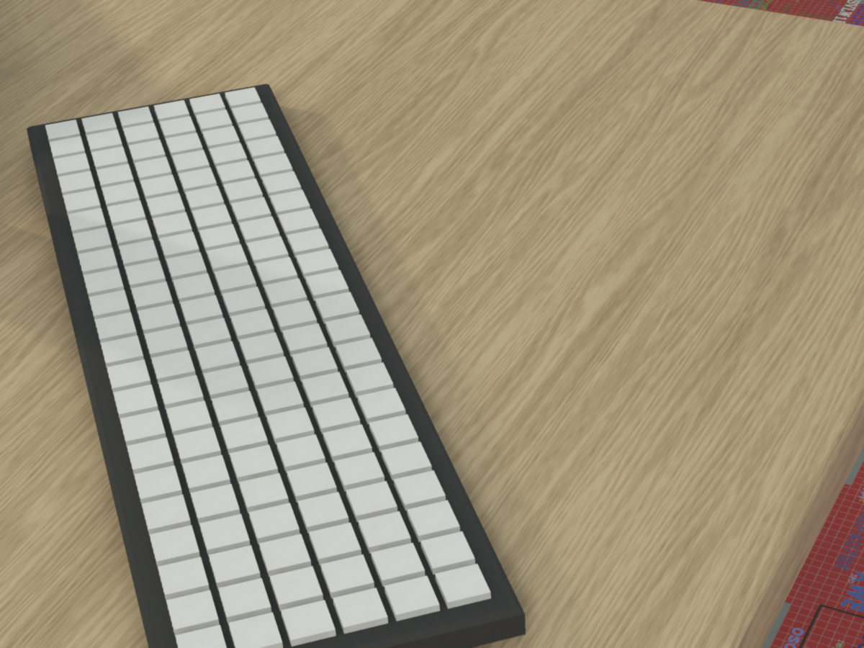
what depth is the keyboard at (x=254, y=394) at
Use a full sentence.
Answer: The keyboard at (x=254, y=394) has a depth from the camera of 0.789 m.
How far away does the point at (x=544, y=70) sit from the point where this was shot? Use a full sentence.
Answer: The camera sees the point at (x=544, y=70) at a depth of 1.043 m.
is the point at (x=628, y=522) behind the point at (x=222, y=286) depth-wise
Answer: no
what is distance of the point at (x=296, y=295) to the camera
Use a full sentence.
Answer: Looking through the camera, the point at (x=296, y=295) is about 0.842 m away.
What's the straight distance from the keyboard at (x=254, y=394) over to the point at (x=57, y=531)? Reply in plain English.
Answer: Straight-line distance, the keyboard at (x=254, y=394) to the point at (x=57, y=531): 0.100 m.
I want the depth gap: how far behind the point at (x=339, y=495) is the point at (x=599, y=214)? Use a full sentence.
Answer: How much farther the point at (x=599, y=214) is than the point at (x=339, y=495) from the camera: 0.190 m.
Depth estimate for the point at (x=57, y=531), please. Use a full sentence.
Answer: The distance from the camera to the point at (x=57, y=531) is 0.745 m.
